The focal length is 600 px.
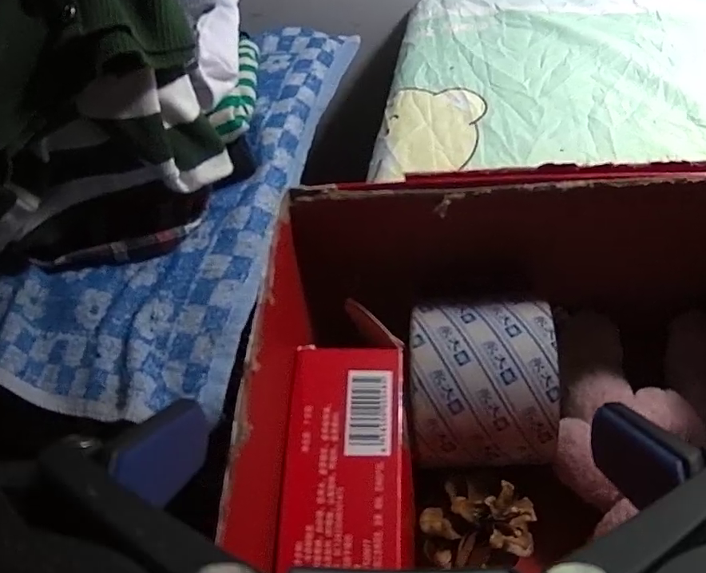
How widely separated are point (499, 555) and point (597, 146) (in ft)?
0.981

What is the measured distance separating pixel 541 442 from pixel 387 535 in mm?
75

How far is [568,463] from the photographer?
0.767 ft

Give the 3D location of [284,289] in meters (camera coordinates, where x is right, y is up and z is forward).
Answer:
(-0.026, -0.001, 0.228)

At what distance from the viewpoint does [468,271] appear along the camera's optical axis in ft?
0.835

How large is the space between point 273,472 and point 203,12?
0.978 feet

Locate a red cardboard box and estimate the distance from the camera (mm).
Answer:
[291, 274], 239 mm

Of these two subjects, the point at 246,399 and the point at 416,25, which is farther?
the point at 416,25

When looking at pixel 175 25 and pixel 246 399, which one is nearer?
pixel 246 399

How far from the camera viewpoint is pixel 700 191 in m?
0.208

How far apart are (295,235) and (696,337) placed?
201 mm

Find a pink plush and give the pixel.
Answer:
(576, 460)

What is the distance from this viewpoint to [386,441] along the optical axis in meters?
0.214

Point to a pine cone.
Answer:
(479, 518)

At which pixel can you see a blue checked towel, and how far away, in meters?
(84, 322), 0.407 meters

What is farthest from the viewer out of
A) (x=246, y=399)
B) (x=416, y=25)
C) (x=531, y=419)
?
(x=416, y=25)

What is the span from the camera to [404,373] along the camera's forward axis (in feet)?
0.758

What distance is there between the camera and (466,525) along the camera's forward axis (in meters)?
0.230

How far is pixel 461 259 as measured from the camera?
0.249m

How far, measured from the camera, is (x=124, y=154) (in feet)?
1.249

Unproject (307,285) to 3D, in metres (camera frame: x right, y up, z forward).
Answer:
(-0.020, 0.000, 0.255)

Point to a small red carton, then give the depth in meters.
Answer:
[347, 474], 0.209 meters
